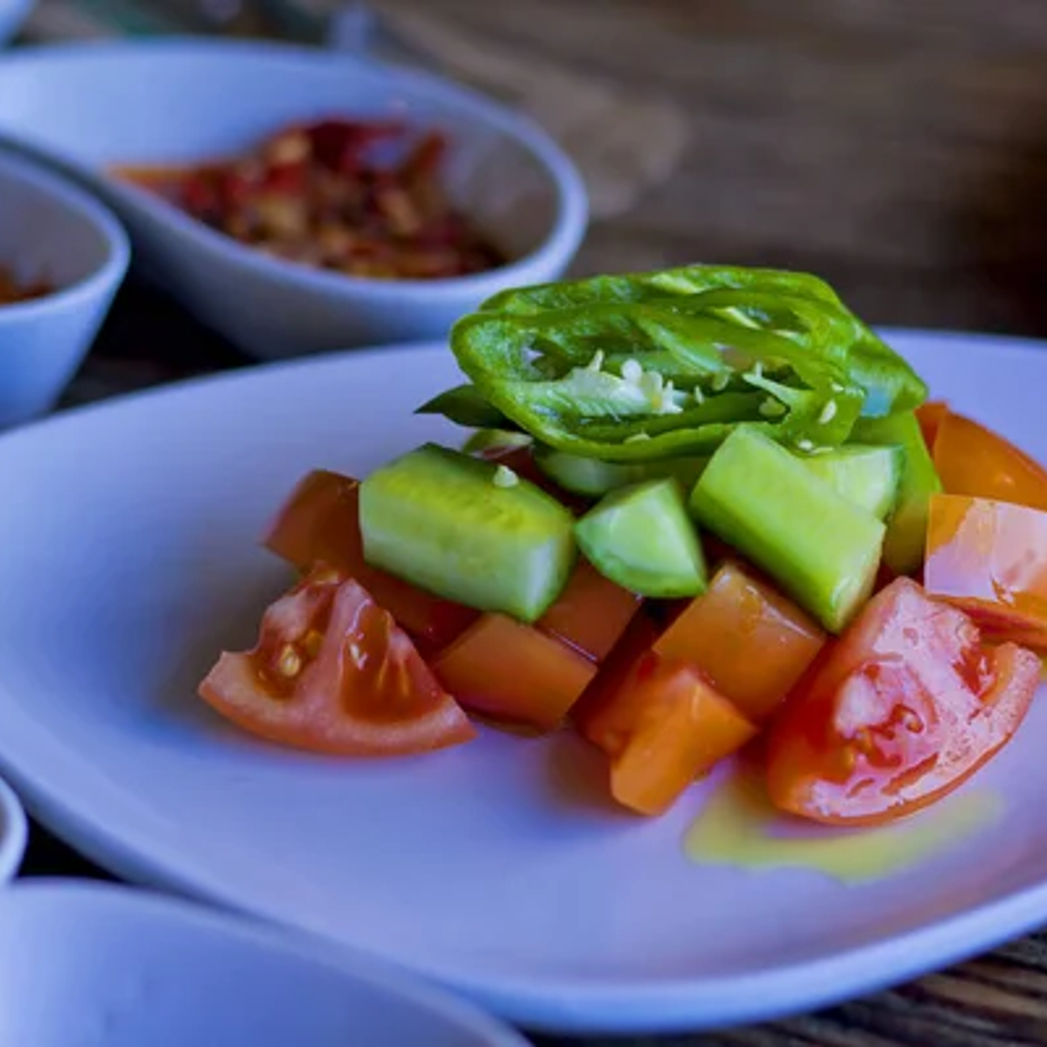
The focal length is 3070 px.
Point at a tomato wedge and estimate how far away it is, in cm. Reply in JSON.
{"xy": [336, 679], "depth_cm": 43.4}
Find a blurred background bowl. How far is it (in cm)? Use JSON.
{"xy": [236, 119], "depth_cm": 64.5}
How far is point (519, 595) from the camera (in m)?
0.437
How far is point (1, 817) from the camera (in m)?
0.385
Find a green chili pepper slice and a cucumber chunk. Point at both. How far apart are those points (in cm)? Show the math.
Green chili pepper slice: pixel (674, 362), depth ≈ 45.4 cm
Cucumber chunk: pixel (467, 532), depth ≈ 43.7 cm
Gap across the image ≈ 3.9 cm
Depth gap = 45.4 − 43.7 = 1.7 cm
Distance = √(gap across the image² + depth gap²) = √(3.9² + 1.7²) = 4.3 cm
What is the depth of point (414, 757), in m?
0.435
